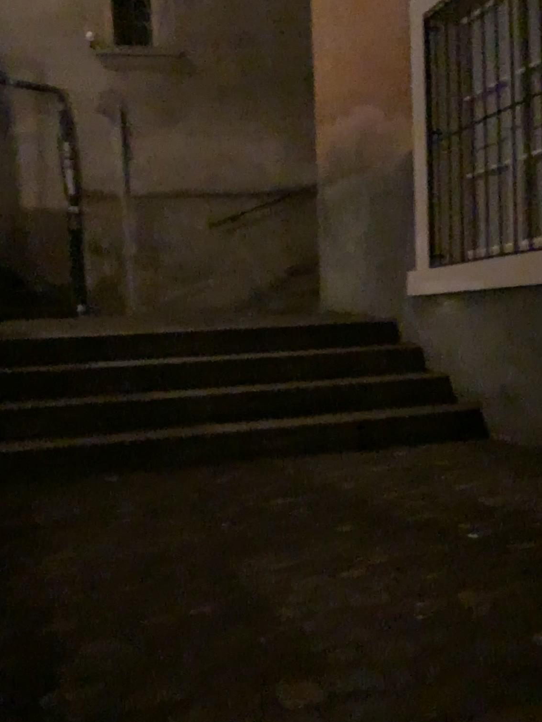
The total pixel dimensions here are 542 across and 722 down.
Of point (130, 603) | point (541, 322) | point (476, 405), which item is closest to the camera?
point (130, 603)

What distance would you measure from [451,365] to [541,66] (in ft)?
5.27

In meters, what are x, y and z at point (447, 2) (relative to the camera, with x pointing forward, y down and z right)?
(4.30, -1.98, 0.97)

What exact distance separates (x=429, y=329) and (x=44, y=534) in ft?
9.26

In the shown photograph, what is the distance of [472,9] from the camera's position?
13.7 ft

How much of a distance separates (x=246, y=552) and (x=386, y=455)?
1475 millimetres

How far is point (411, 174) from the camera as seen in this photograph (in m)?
4.68

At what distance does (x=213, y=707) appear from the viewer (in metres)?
1.35

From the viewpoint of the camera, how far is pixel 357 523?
249 cm

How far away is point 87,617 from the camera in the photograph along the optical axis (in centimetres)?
179

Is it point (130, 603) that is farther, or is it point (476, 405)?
point (476, 405)

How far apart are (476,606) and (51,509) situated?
1.65 m

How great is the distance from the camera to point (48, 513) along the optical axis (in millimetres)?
2752

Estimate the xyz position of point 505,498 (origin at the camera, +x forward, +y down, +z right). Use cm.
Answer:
(273, 49, 83)

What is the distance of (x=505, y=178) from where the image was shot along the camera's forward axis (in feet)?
12.6

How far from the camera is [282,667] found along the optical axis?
150cm

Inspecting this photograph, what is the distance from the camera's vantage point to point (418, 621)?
1.69 m

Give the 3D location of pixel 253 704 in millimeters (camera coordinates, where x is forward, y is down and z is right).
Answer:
(1362, 611, -32)

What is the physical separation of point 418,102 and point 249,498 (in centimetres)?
281

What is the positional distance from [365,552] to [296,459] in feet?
4.57

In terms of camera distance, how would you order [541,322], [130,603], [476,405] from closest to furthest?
1. [130,603]
2. [541,322]
3. [476,405]
